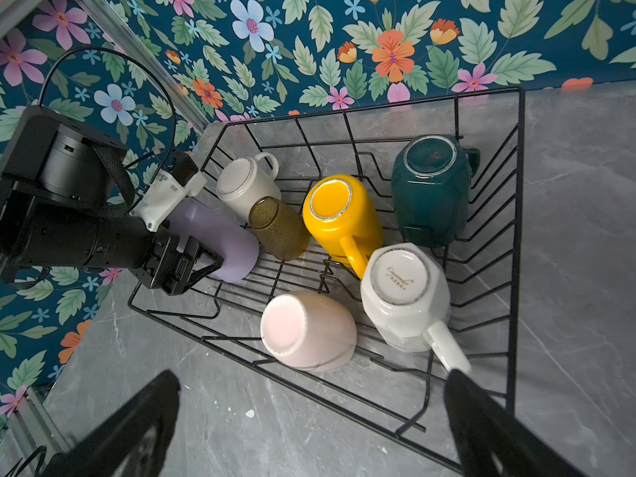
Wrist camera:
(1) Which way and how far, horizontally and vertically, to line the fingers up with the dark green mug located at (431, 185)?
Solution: 4.6 in right, 0.5 in up.
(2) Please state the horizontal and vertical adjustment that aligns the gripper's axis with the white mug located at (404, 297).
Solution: 3.1 in right, 1.9 in down.
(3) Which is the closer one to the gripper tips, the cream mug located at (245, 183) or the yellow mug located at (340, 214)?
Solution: The yellow mug.
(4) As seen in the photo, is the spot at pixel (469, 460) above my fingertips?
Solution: No.
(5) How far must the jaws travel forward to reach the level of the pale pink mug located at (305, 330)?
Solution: 4.7 in.
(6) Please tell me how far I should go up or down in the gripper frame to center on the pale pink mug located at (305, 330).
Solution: 3.7 in down.
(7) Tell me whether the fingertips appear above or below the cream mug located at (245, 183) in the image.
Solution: Below.
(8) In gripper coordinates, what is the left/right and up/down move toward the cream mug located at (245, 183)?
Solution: 3.6 in left, 1.4 in down.
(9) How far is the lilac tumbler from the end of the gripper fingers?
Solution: 12.4 in.
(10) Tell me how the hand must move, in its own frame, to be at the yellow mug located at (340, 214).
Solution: 1.5 in right, 0.9 in down, 7.9 in forward.
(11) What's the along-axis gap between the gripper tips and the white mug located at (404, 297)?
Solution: 4.1 in.
